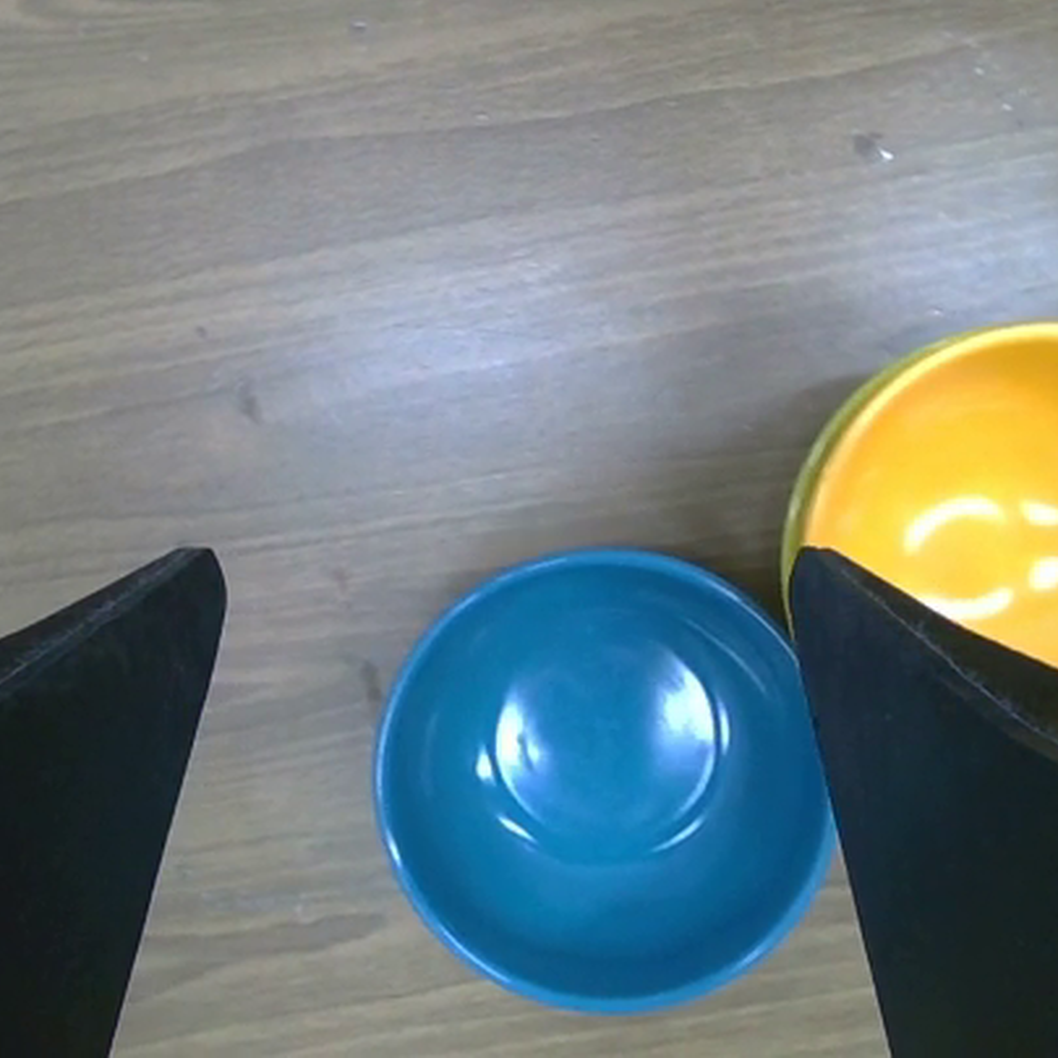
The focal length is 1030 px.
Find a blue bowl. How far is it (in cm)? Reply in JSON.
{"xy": [604, 798], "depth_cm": 29.2}
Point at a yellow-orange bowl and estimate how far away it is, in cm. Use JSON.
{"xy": [1051, 481], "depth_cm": 25.6}
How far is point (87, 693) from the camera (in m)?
0.108
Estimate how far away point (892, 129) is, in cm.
28.9
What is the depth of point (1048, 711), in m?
0.086
